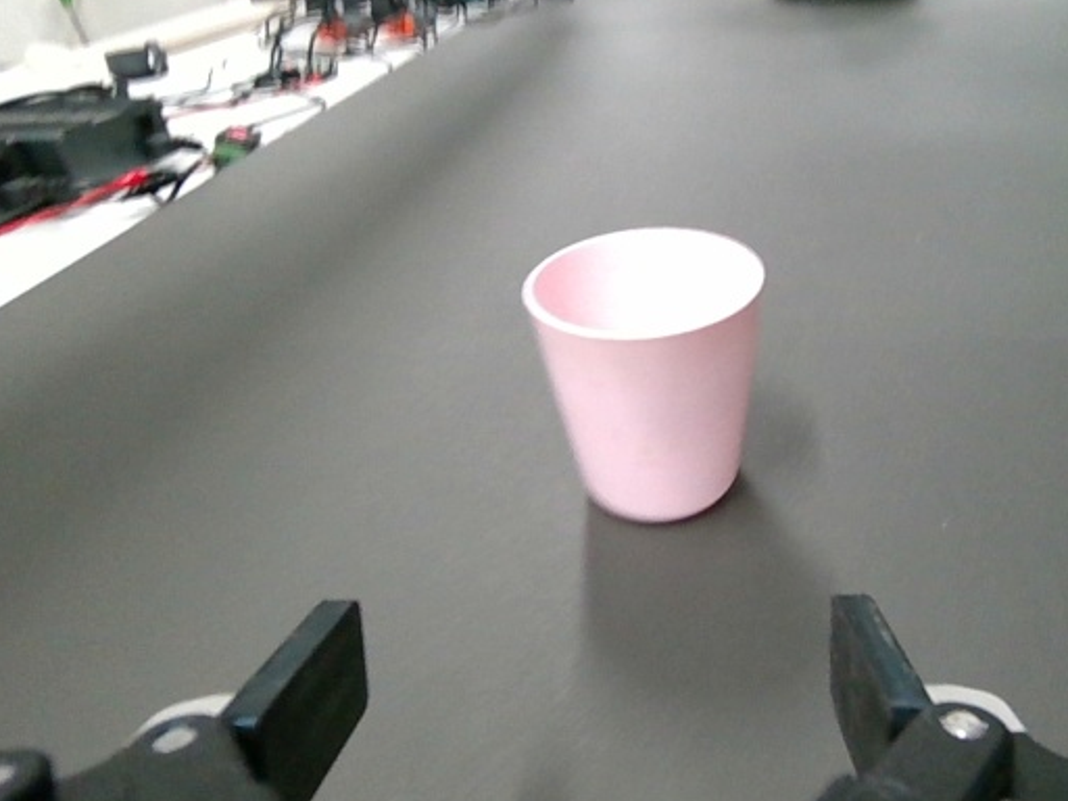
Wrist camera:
Length of the pink cup at <643, 313> (longest side)? Measure in centimeters. Digits only.

10.1

Does a 11 centimetres opening suffice to grasp the pink cup at <643, 313> across its width? (yes/no)

yes

depth of the pink cup at <643, 313>
Measure in centimeters. Digits only.

29.5

